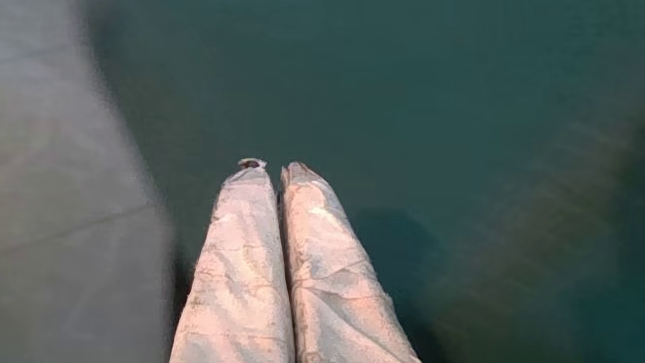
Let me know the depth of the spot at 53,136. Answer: 1.164 m or so.
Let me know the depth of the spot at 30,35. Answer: 1.416 m or so.
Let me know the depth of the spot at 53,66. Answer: 1.337 m or so.
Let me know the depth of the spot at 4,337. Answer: 0.818 m or so.
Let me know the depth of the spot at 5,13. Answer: 1.486 m or so.
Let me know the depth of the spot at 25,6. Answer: 1.519 m or so.
